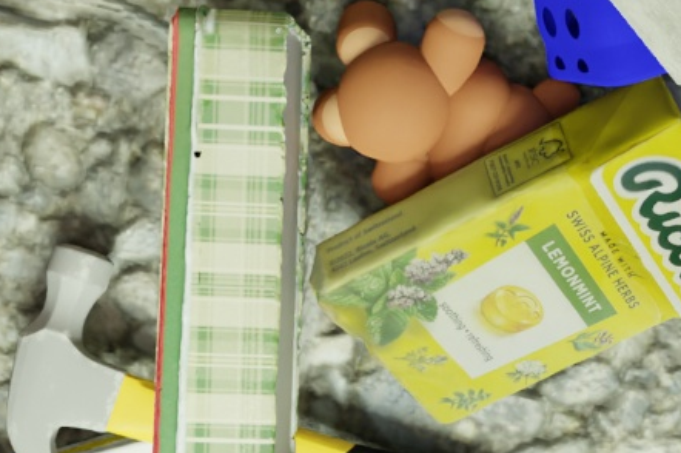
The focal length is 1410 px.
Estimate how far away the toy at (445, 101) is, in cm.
64.0
